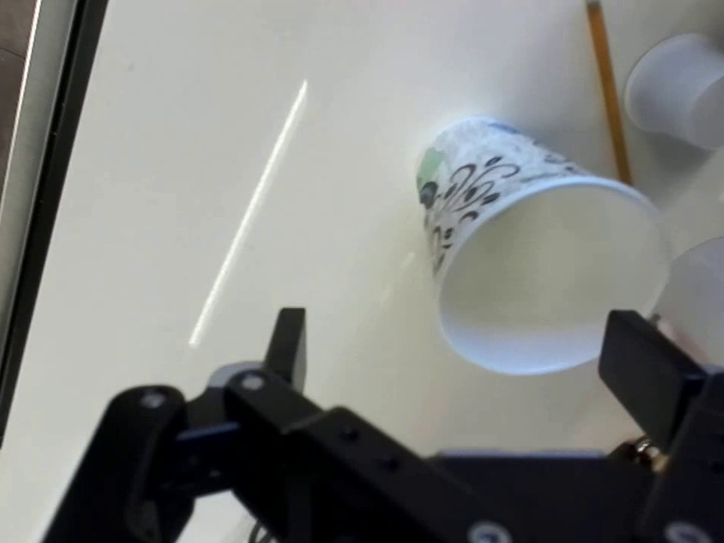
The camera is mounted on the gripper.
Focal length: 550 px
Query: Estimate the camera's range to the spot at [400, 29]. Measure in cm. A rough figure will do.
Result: 26
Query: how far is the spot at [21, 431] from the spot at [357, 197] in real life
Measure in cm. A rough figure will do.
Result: 28
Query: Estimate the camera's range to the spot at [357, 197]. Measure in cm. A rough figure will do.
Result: 30
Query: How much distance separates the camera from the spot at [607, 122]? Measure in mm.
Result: 296
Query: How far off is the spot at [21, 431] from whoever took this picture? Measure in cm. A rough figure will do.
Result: 37
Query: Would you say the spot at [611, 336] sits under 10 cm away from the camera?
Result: No
